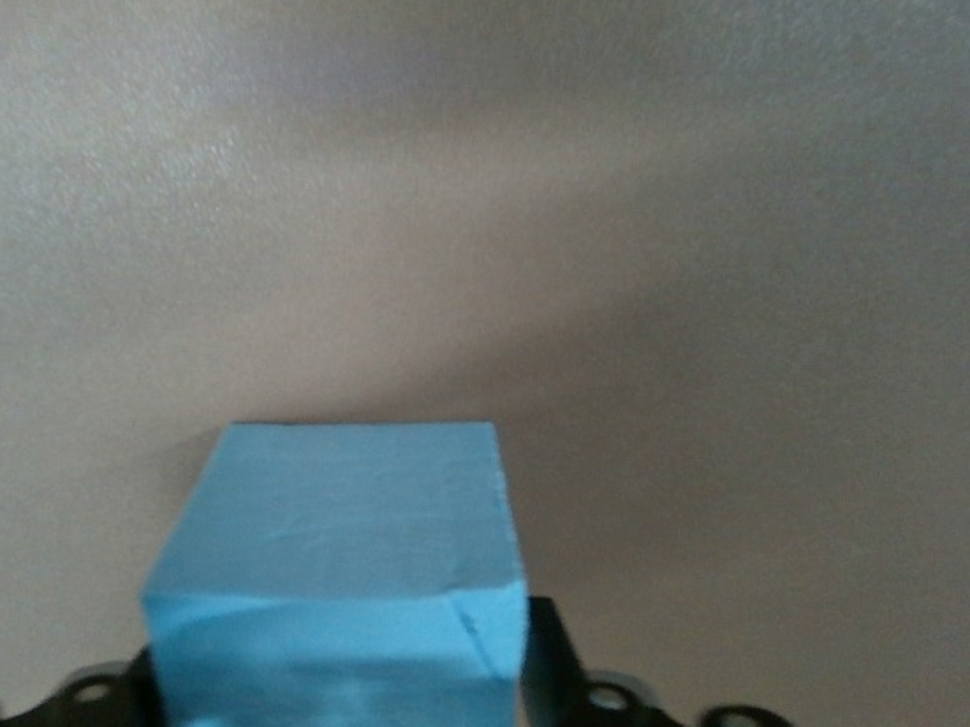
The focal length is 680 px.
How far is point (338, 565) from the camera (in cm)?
10.8
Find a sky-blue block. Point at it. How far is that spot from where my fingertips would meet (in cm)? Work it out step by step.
Where the fingertips would meet: at (369, 649), depth: about 16.4 cm
Sky-blue block: at (333, 599), depth: about 10.2 cm
Forward = object depth - fingertip depth = 10.2 - 16.4 = -6.2 cm
Right of the fingertips: about -0.1 cm
Down from the fingertips: about -3.1 cm
Straight-line distance = sqrt(forward^2 + right^2 + down^2) = sqrt((-6.2)^2 + (-0.1)^2 + (-3.1)^2) = 6.9 cm
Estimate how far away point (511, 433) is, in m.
0.153
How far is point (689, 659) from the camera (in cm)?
17.9
